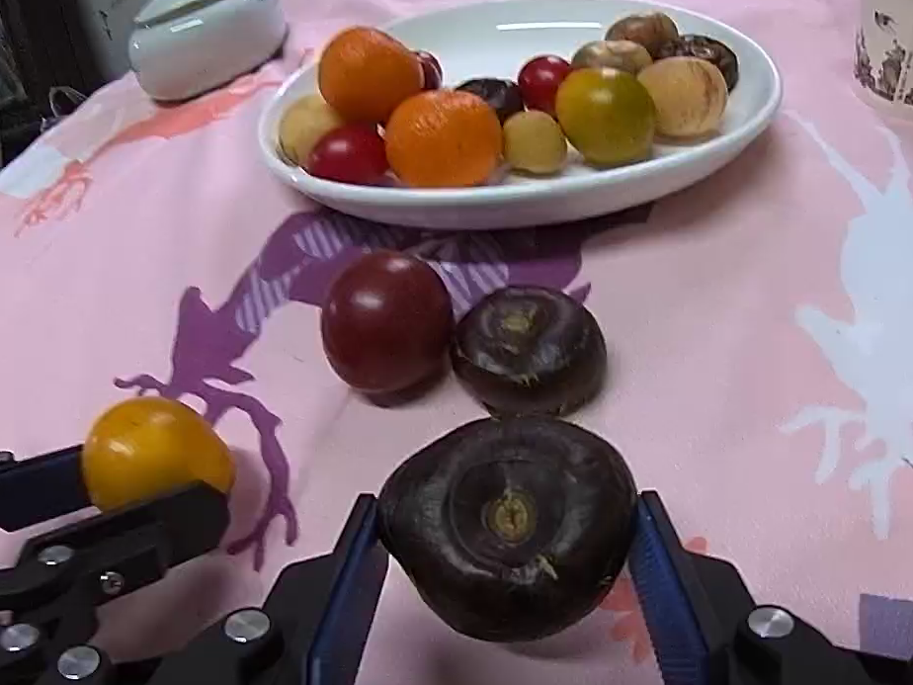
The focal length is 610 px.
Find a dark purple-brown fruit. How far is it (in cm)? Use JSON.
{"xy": [511, 522], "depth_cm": 10.7}
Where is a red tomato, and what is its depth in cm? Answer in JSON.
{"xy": [352, 152], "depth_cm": 22.5}
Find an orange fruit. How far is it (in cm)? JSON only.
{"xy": [369, 71], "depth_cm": 21.9}
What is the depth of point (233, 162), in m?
0.303
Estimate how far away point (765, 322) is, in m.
0.186
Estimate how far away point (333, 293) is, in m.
0.170
